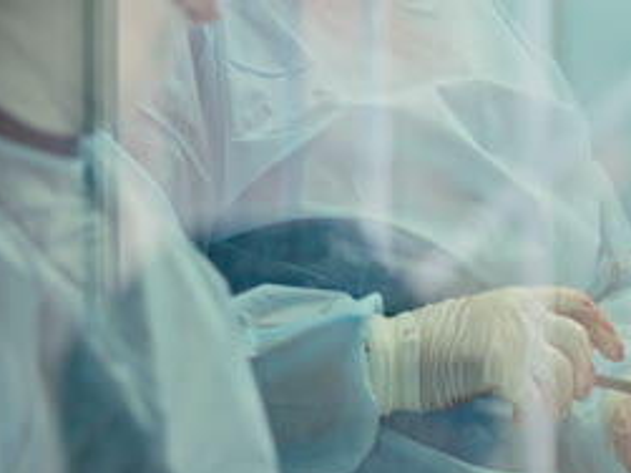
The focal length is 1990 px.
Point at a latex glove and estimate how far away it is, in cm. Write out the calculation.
Pixel: (491, 350)
Edge pixels: (368, 363), (622, 340)
Size in pixels = √((622 − 368)² + (363 − 340)²) = 255 px
Physical size ≈ 17.5 cm
Distance from the camera = focal length × physical size / size in pixels = 1990 × 17.5 / 255 = 136.6 cm
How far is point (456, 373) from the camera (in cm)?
136.4
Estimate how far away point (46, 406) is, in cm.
120.0
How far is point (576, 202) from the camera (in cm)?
140.4
